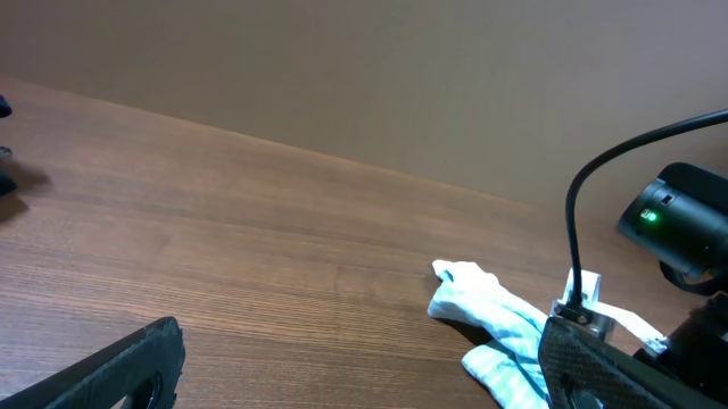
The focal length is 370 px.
* **the surface at (680, 98) camera range:** 25.0 inches
* **the surface at (639, 182) camera range:** 28.5 inches
* **the surface at (412, 314) camera range:** 14.2 inches
* **the surface at (307, 373) camera range:** 10.7 inches
* **the surface at (56, 52) camera range:** 19.9 inches
